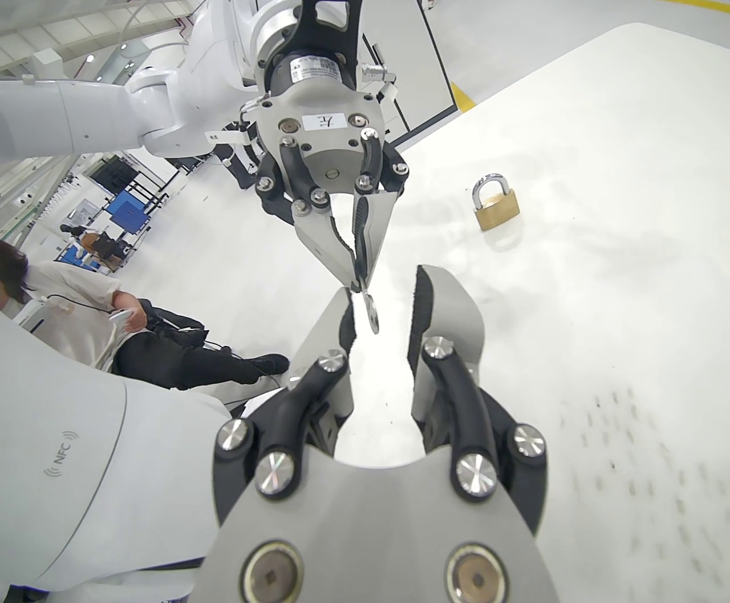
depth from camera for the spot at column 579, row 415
about 17.7 centimeters
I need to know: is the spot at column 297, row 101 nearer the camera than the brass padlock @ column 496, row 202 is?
yes
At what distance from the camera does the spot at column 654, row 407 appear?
about 15.6 centimeters
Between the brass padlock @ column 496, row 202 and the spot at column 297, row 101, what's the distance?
about 22.4 centimeters
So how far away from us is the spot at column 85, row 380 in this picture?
about 27.2 centimeters
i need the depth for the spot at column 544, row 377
about 20.2 centimeters
